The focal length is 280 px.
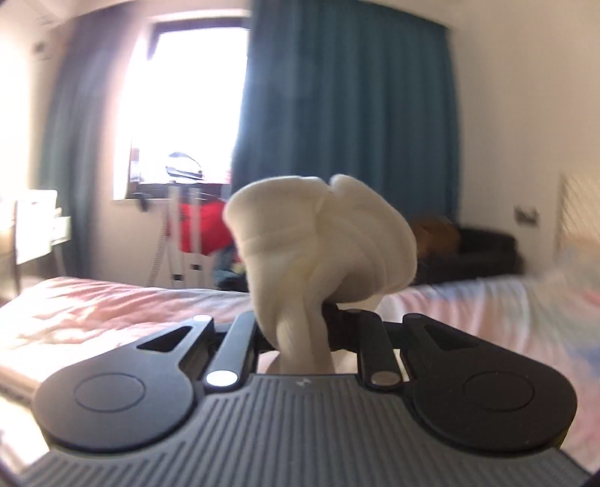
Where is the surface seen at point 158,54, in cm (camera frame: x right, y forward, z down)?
(-117.5, 165.3, -143.2)

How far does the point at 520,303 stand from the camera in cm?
59.3

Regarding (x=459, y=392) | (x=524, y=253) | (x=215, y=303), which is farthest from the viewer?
(x=524, y=253)

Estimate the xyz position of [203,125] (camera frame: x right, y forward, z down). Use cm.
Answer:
(-72.1, 178.6, -76.6)

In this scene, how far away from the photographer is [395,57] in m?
1.68

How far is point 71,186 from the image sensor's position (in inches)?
57.36

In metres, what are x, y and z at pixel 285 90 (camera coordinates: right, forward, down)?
(-0.129, 1.611, -0.912)

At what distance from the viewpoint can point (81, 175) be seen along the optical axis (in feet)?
4.86

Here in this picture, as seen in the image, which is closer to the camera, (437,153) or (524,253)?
(524,253)

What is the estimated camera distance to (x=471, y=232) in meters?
1.60

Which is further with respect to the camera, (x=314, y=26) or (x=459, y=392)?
(x=314, y=26)

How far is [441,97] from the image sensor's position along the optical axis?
1764mm

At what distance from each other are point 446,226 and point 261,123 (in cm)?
131.6

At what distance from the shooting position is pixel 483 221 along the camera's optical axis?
5.373ft

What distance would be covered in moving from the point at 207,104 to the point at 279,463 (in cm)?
210.5

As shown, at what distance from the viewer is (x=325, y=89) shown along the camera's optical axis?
1658 mm

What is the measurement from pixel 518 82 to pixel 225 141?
2.00 metres

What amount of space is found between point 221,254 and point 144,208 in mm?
660

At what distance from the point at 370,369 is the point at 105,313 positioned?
2.098 feet

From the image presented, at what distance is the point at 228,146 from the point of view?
181.0 cm

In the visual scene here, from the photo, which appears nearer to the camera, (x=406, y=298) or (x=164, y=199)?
(x=406, y=298)

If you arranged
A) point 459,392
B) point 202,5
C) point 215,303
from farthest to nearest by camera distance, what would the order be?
point 202,5
point 215,303
point 459,392

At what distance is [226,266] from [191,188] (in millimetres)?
488
